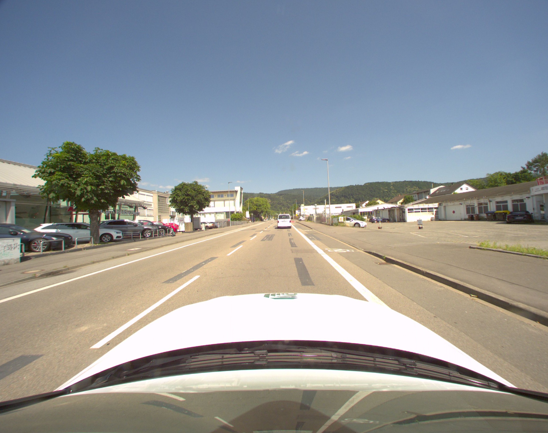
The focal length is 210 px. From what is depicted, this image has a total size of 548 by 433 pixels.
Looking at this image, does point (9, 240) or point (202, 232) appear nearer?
point (9, 240)

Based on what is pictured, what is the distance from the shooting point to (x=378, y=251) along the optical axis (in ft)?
27.2

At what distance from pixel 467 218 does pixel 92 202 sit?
5199cm

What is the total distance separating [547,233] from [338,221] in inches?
641

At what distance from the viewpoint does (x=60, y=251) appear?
10.6 meters

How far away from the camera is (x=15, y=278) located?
658 centimetres

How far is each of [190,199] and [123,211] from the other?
7572 mm

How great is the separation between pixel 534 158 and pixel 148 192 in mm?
130287

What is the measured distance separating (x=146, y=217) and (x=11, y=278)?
42611 millimetres

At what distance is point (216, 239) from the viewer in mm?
16511

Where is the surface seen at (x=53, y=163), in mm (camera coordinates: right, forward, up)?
(-11983, 10945, 2721)

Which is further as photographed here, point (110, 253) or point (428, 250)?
point (110, 253)

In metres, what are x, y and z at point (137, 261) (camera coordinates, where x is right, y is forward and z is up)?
(-5.75, 8.40, -1.87)

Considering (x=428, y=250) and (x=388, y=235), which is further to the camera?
(x=388, y=235)

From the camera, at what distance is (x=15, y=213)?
14.2 metres

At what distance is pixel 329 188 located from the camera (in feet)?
93.2

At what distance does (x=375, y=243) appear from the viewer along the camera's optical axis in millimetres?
10313

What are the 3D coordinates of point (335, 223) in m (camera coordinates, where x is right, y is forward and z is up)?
(7.45, 26.41, -1.02)

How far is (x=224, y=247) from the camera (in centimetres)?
1106

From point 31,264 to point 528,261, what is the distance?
1660 cm

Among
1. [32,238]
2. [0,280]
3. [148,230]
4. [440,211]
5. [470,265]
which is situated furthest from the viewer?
[440,211]

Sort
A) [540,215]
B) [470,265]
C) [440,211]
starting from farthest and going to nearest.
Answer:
1. [440,211]
2. [540,215]
3. [470,265]

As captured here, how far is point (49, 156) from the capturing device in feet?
37.0
